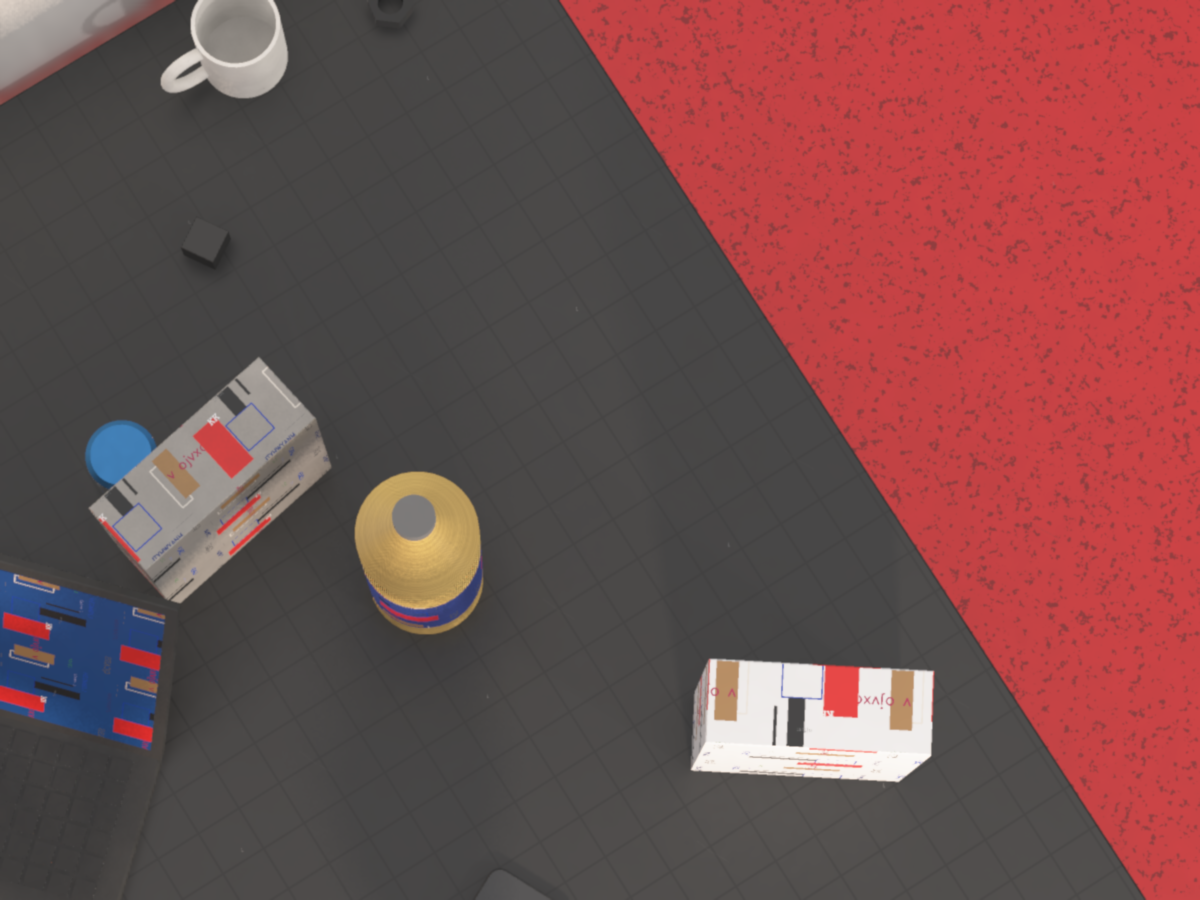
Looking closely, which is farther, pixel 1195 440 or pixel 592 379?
pixel 1195 440

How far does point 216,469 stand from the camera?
2592 mm

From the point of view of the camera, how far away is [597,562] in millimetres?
2801

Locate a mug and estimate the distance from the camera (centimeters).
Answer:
(233, 48), 286.1 centimeters

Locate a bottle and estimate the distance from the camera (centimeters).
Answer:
(420, 552), 252.0 centimeters

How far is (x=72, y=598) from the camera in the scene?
2.634 m

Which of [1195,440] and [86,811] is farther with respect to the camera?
[1195,440]

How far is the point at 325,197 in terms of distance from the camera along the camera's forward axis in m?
2.846

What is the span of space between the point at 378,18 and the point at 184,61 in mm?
167

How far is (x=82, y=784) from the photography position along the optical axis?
2.751 m

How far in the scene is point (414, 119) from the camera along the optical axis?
285.8 centimetres

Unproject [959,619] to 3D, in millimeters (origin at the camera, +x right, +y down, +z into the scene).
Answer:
(277, 131, 2798)

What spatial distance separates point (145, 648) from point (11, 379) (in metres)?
0.284

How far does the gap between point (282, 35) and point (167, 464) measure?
1.309 feet

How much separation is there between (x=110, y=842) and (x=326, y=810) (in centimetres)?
16.5

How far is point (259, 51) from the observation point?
286.1 centimetres

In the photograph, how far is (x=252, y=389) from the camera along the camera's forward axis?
260.2 cm

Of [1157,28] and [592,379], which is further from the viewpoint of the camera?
[1157,28]

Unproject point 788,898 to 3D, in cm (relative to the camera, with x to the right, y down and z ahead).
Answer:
(14.3, 34.1, 275.9)
